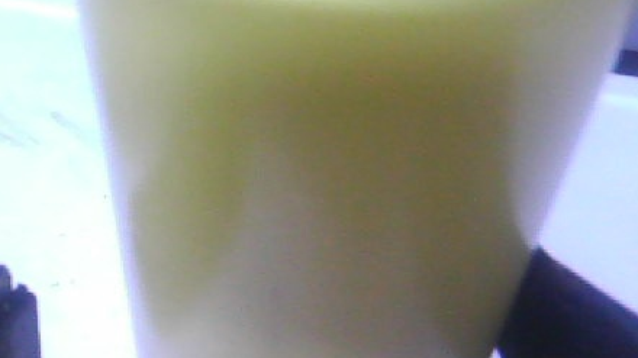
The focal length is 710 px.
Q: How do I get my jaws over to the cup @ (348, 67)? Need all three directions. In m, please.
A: Using the gripper's own axes, the move from the fingertips to the cup @ (348, 67) is 0.007 m right, 0.051 m up and 0.030 m back.
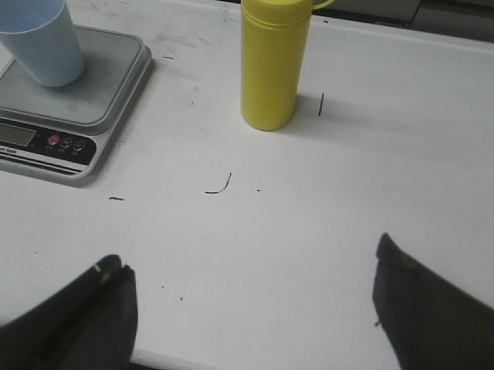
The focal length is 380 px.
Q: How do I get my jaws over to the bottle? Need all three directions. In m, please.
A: Using the gripper's own axes, the move from the fingertips to the bottle is 0.021 m right, 0.077 m up and 0.250 m forward.
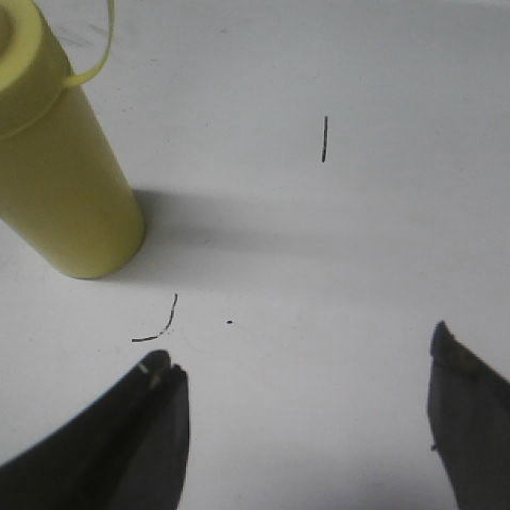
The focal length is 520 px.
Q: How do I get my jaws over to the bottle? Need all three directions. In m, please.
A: Using the gripper's own axes, the move from the fingertips to the bottle is 0.105 m left, 0.028 m up and 0.107 m forward.
